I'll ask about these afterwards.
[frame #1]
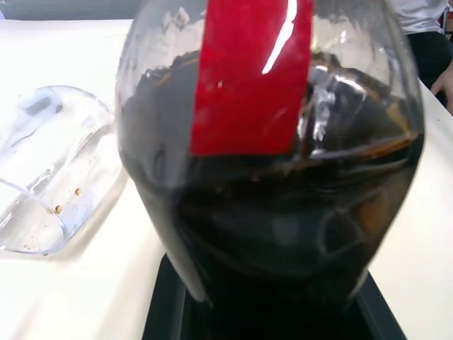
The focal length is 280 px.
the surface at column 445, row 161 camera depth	19 centimeters
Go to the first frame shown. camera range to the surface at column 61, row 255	15 centimeters
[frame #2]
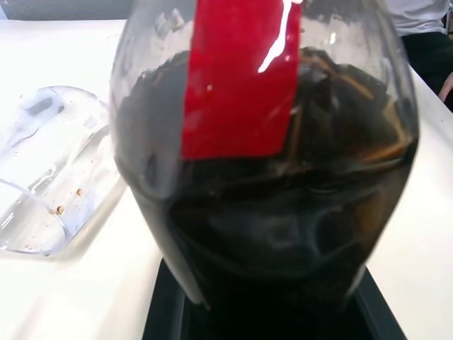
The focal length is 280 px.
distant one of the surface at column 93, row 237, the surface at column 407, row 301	the surface at column 93, row 237
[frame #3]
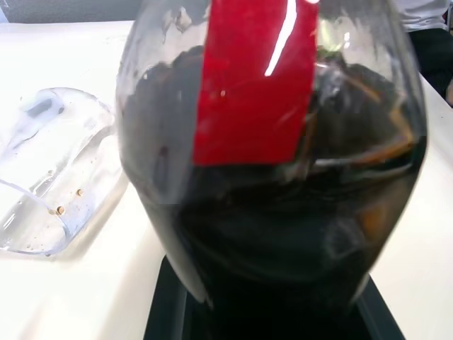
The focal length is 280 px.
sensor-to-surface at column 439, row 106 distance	25 centimeters
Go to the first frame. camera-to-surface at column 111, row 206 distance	17 centimeters
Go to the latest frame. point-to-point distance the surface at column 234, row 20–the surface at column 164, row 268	9 centimeters
